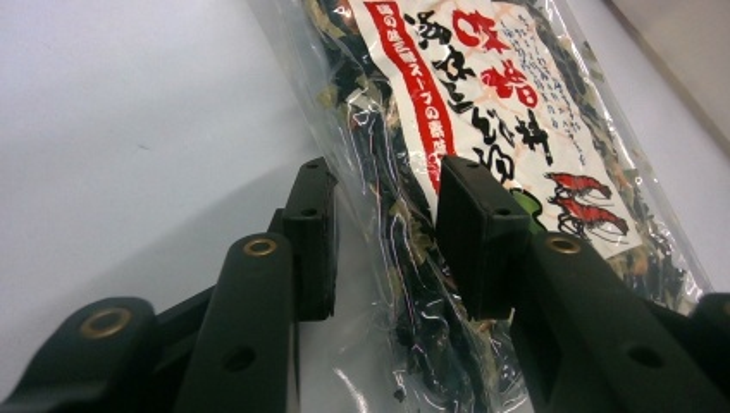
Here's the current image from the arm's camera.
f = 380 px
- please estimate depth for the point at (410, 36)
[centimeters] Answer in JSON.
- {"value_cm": 13.0}
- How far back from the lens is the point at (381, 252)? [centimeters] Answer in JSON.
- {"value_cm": 9.7}
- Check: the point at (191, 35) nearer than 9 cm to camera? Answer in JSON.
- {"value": false}
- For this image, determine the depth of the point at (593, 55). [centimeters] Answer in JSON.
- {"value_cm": 19.8}
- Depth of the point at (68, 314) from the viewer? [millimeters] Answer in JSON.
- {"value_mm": 79}
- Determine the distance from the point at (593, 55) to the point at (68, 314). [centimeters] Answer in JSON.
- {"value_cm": 24.3}
